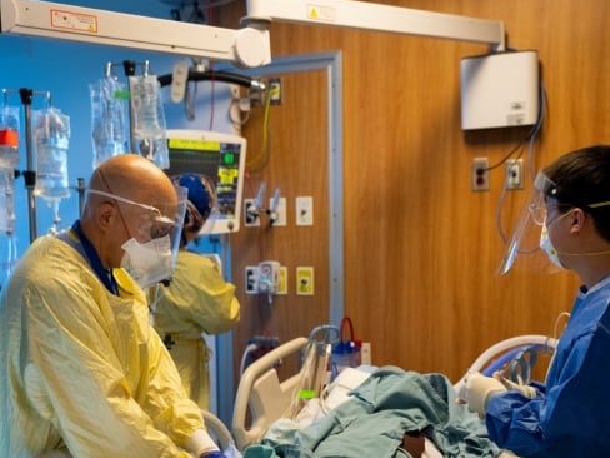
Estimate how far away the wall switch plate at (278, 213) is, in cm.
428.5
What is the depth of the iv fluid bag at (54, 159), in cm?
304.5
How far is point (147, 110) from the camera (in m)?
3.23
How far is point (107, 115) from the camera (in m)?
3.23
